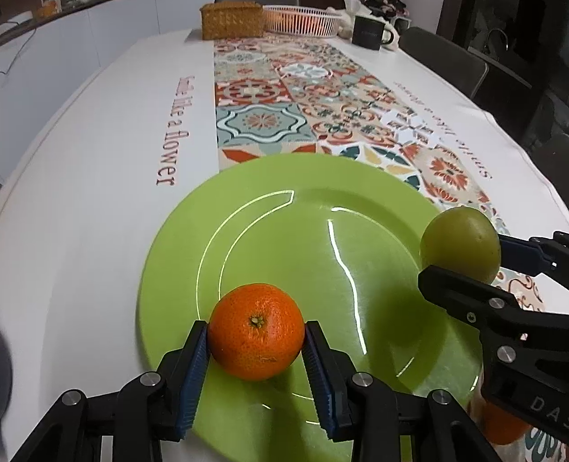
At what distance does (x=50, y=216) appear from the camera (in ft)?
0.609

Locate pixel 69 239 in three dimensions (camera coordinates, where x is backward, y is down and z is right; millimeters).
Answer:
(-173, 3, -172)

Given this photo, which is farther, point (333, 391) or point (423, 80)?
point (423, 80)

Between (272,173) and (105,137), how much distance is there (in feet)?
0.729

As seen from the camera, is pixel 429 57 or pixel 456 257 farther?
pixel 429 57

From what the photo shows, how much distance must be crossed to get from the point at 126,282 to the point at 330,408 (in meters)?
0.151

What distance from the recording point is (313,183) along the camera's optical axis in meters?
0.205

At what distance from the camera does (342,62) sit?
483 mm

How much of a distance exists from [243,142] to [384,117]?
0.199 m

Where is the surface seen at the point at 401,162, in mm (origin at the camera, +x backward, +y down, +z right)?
(-265, -73, 124)

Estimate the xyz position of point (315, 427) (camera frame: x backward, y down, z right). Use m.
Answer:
(-0.106, 0.093, 0.018)

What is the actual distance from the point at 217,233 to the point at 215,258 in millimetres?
17

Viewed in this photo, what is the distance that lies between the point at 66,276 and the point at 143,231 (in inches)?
2.79

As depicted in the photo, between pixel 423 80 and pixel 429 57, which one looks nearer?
pixel 423 80

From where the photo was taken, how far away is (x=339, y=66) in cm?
45.8

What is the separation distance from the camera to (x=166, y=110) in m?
0.300

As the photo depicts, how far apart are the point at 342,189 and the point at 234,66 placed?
354mm

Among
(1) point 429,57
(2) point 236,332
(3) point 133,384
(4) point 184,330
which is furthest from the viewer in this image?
(1) point 429,57

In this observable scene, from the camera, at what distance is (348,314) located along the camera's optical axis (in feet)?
0.504

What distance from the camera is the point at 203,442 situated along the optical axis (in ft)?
0.344

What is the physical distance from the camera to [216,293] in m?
0.150

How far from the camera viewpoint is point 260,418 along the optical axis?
105mm

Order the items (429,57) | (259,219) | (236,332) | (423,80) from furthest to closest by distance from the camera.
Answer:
(429,57)
(423,80)
(259,219)
(236,332)
